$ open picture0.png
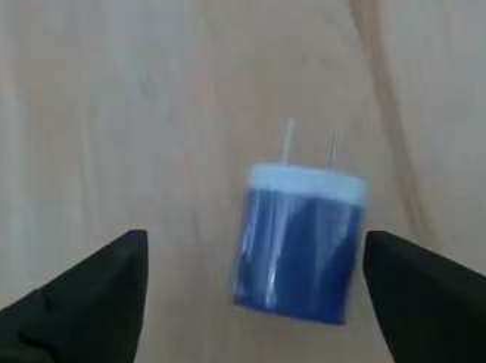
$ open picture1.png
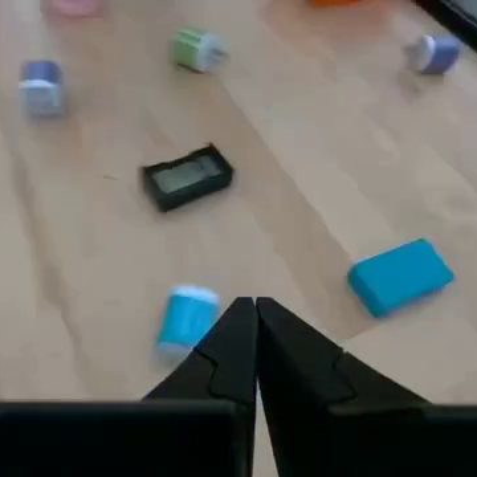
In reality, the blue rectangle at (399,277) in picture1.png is 37 mm wide.
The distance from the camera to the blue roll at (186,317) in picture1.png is 233 mm.
